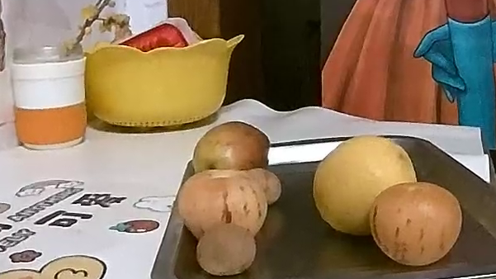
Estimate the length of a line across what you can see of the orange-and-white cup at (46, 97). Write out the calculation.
Actual size ≈ 7.8 cm
Edge pixels: (14, 99), (85, 96)
Size in the image = √((85 − 14)² + (99 − 96)²) = 71 px
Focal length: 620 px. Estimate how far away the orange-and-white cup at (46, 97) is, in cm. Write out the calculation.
Depth = focal length × actual size ÷ size in the image = 620 × 7.8 ÷ 71 = 68.1 cm
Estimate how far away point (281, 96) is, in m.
1.068
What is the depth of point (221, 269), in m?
0.309
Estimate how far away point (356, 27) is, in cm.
99.0
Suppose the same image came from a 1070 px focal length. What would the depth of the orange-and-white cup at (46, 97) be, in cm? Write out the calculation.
Depth = focal length × actual size ÷ size in the image = 1070 × 7.8 ÷ 71 = 117.5 cm
